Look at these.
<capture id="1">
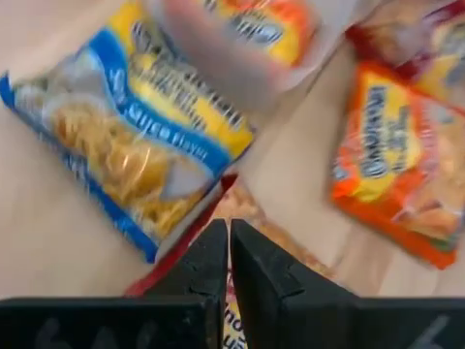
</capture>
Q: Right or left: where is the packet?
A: Left.
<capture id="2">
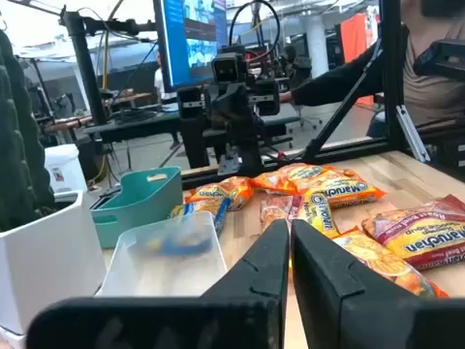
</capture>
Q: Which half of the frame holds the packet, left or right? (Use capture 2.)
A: Right.
